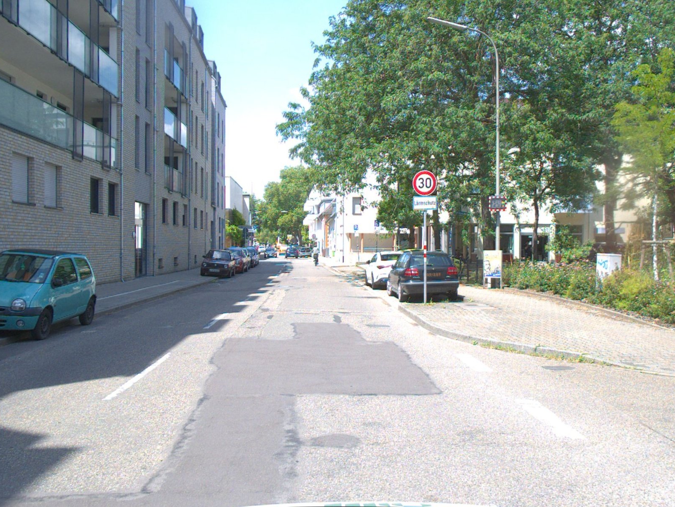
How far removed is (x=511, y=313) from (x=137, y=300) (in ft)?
36.1

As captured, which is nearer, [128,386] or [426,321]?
[128,386]

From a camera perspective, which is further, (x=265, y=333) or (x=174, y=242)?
(x=174, y=242)

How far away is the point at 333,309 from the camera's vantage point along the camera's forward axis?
17.3 meters

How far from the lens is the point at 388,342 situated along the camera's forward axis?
11.2 m

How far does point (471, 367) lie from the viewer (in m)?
8.92

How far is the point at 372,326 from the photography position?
13.6m

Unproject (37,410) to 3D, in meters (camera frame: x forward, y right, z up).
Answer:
(6.64, -2.92, -1.45)

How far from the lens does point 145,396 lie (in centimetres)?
731

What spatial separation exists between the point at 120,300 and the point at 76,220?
4.22m

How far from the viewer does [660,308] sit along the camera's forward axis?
13.8 metres

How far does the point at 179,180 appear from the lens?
39.3 m

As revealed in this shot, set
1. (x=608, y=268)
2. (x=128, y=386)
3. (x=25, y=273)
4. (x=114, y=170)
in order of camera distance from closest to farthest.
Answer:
(x=128, y=386), (x=25, y=273), (x=608, y=268), (x=114, y=170)

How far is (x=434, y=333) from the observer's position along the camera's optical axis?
12874 millimetres

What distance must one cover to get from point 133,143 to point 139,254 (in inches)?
192

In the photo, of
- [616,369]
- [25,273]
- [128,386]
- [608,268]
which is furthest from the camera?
[608,268]

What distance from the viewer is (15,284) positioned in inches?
462

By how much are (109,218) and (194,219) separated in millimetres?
17720

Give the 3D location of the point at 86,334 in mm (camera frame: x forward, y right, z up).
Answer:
(12709, -4675, -1432)

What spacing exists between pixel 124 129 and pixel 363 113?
33.1ft

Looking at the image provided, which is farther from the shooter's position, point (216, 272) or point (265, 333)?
point (216, 272)

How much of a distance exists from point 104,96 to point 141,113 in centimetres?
442

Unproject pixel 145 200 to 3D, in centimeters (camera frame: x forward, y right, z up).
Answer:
(3168, -890, 233)
